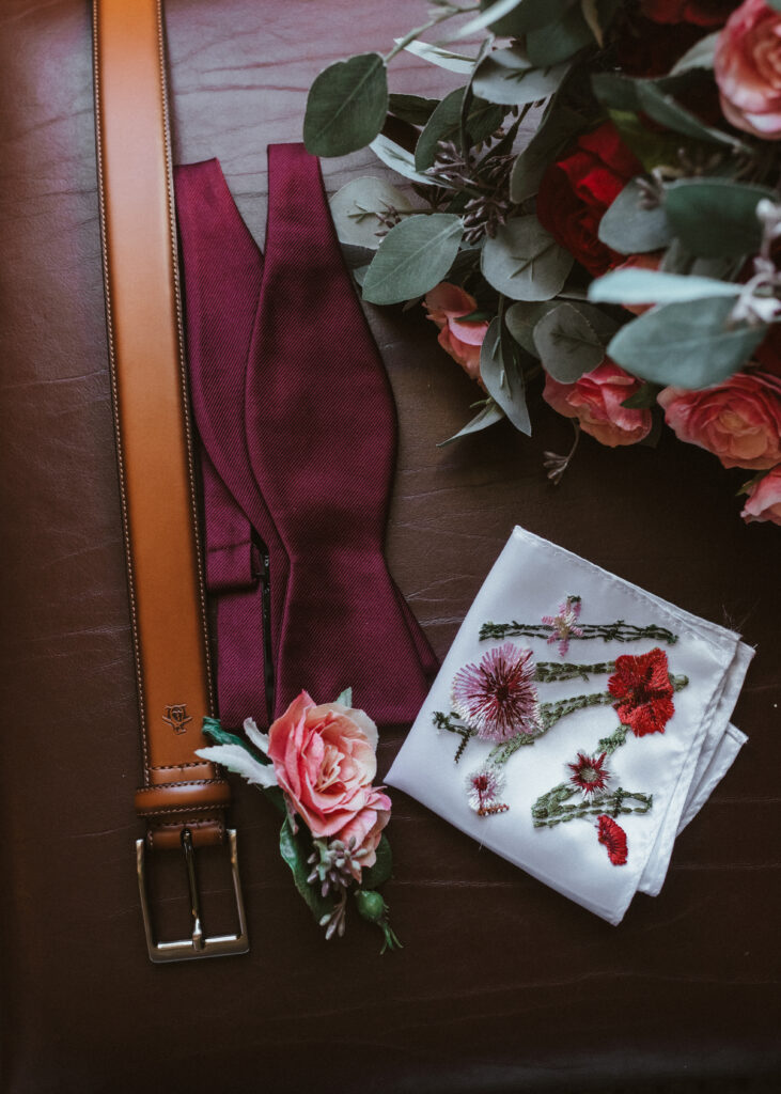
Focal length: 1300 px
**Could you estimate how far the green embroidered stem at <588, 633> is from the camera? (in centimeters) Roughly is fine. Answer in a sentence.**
The range from the camera to the green embroidered stem at <588, 633> is 55 centimeters.

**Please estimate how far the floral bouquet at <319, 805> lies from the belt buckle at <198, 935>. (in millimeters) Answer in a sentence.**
As the crow flies, the floral bouquet at <319, 805> to the belt buckle at <198, 935> is 85 millimeters.

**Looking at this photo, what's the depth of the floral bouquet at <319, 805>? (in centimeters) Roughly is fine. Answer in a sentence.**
The camera is separated from the floral bouquet at <319, 805> by 52 centimeters.

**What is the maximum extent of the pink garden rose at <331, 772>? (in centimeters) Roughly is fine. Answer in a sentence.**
Physically, the pink garden rose at <331, 772> is about 7 centimeters in length.

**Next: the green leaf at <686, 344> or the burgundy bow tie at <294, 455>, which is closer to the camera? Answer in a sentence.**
Of the green leaf at <686, 344> and the burgundy bow tie at <294, 455>, the lower depth value goes to the green leaf.

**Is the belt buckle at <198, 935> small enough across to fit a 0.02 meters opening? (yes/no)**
no

